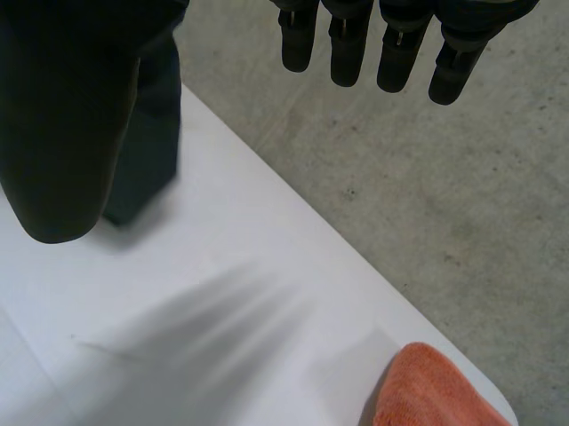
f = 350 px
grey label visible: 0
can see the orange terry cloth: 1
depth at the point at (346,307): 18.3 inches
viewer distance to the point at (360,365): 15.2 inches
